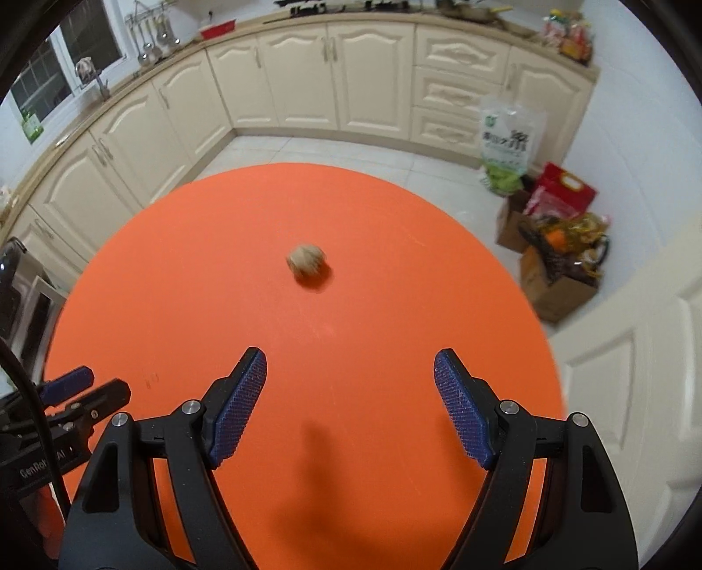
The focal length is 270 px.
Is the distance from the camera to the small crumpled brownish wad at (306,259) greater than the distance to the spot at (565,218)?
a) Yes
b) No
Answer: b) No
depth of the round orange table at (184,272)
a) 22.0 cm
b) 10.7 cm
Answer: a) 22.0 cm
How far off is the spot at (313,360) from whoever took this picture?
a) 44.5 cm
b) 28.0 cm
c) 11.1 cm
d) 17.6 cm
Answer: d) 17.6 cm
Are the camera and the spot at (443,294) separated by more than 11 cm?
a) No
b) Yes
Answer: b) Yes
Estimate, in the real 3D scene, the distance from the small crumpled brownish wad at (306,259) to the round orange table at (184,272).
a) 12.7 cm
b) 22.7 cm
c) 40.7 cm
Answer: a) 12.7 cm
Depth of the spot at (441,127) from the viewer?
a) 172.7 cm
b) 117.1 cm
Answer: b) 117.1 cm
